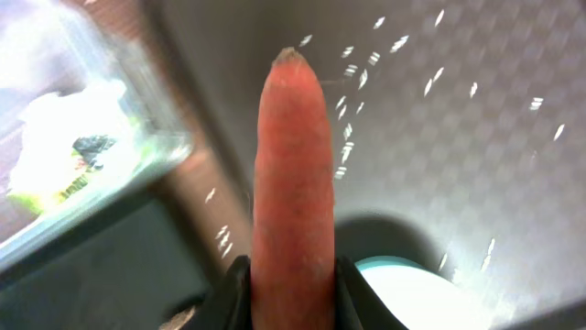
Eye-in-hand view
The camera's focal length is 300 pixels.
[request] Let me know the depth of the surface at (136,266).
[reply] It's roughly 0.271 m from the lens.
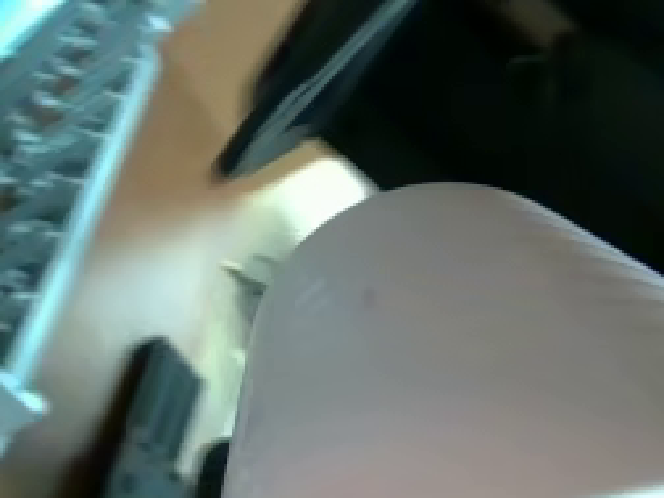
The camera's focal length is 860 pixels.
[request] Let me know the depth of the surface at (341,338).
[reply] It's roughly 0.089 m from the lens.
